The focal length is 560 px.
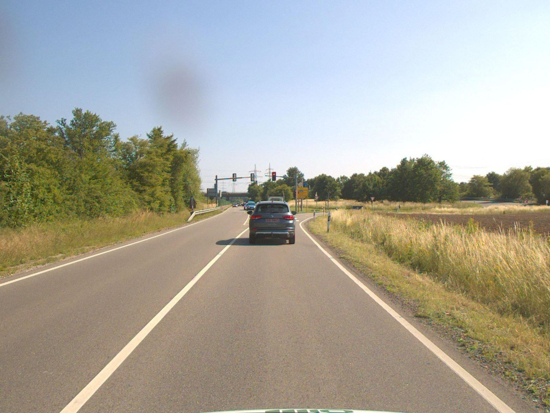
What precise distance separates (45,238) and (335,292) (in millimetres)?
13534

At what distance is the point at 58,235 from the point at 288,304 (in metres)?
12.4

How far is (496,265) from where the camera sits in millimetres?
9878

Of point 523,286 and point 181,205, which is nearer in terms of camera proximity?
point 523,286

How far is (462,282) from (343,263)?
373cm

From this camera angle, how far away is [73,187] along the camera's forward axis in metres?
26.3

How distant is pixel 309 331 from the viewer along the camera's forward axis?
670 centimetres

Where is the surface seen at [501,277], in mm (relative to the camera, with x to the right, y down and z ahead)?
(3987, 1194, 9746)

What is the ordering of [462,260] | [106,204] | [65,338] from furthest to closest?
1. [106,204]
2. [462,260]
3. [65,338]

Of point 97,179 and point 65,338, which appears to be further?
point 97,179

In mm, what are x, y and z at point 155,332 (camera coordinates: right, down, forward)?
(-1426, 1426, 6631)

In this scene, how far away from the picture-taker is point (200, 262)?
14.5 m

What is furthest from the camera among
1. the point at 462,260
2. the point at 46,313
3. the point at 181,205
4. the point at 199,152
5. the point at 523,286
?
the point at 199,152

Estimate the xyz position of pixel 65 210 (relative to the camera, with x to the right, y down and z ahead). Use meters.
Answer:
(-9.31, 0.17, 24.76)

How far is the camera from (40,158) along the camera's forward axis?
23.1 metres

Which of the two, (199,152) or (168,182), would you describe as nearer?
(168,182)

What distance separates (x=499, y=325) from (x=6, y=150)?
18169mm

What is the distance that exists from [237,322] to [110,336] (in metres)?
1.59

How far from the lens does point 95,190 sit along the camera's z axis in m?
28.5

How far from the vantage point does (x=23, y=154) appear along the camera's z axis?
900 inches

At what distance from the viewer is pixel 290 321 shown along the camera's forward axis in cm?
728

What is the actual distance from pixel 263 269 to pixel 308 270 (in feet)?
3.49

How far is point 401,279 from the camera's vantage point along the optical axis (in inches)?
447
